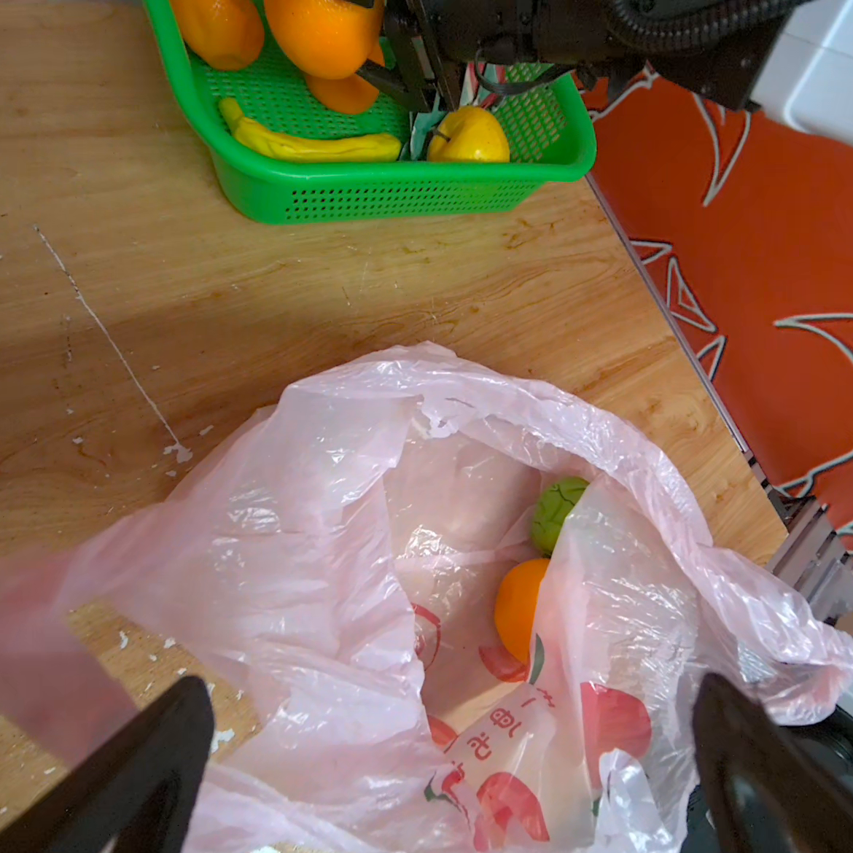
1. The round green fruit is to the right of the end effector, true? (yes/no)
yes
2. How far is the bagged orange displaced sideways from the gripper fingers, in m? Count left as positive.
-0.058
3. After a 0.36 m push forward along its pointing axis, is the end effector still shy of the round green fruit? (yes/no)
no
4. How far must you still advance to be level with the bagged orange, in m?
0.200
